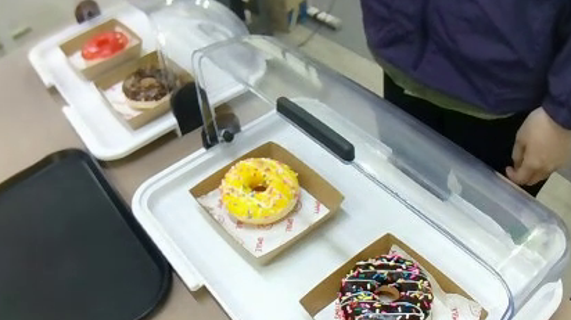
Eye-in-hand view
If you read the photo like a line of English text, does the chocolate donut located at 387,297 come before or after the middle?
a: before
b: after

b

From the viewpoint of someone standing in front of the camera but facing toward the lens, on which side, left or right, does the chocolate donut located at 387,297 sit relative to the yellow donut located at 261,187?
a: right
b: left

b

